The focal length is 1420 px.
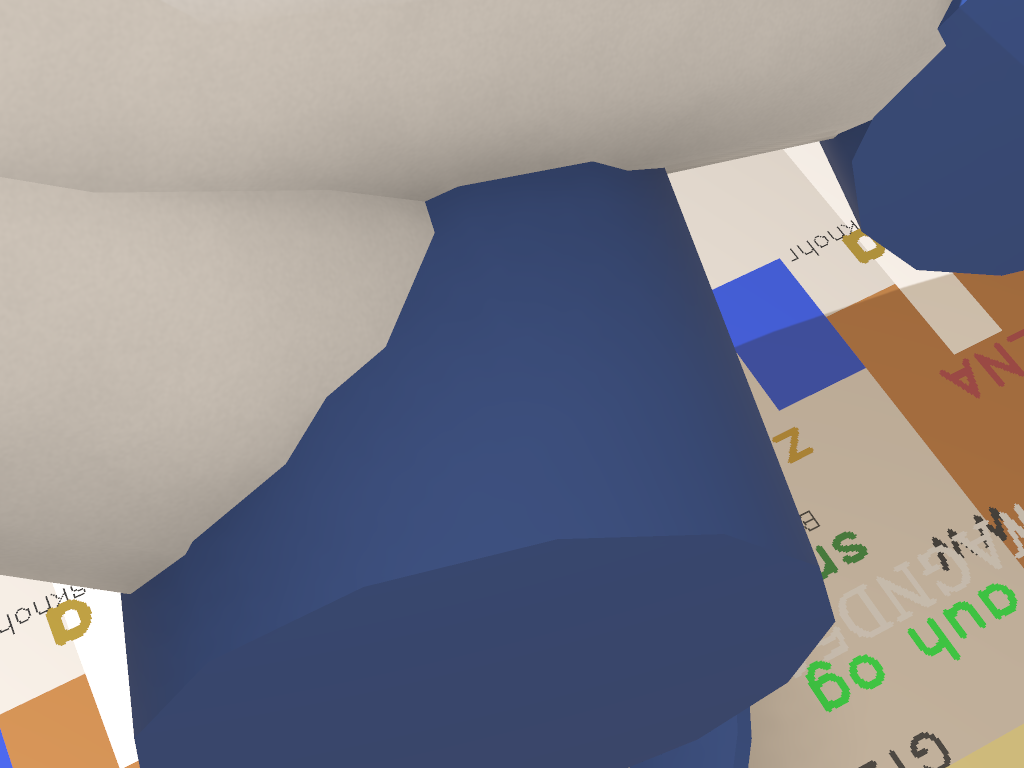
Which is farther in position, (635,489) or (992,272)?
(992,272)

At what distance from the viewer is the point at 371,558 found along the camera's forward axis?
0.171 m

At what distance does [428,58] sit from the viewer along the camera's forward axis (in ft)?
0.584

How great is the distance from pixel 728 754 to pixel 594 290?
0.695 feet

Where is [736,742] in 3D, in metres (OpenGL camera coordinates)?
(0.059, -0.095, -0.375)

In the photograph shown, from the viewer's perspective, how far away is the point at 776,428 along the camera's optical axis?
1.522 feet

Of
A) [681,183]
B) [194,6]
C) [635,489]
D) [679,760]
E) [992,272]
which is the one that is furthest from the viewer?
[681,183]

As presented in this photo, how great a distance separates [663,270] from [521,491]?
5.3 centimetres

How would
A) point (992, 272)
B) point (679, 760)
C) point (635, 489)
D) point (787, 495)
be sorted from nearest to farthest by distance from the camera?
point (635, 489) < point (787, 495) < point (992, 272) < point (679, 760)

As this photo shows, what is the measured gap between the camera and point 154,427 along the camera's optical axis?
169 millimetres

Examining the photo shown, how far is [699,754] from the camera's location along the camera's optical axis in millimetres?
374

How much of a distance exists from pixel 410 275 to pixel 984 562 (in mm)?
298

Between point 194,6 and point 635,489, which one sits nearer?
point 194,6

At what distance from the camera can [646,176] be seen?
228 mm

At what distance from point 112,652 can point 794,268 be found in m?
0.261

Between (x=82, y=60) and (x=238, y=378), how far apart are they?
0.043 meters

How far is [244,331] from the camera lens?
6.82 inches

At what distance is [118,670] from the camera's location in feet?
1.422

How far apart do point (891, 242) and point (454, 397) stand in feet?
0.463

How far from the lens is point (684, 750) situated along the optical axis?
37.4 cm

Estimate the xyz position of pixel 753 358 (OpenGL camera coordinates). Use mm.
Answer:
(82, 9, -479)

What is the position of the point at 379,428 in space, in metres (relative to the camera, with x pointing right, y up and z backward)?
(-0.017, -0.006, -0.180)

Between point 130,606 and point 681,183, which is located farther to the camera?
point 681,183
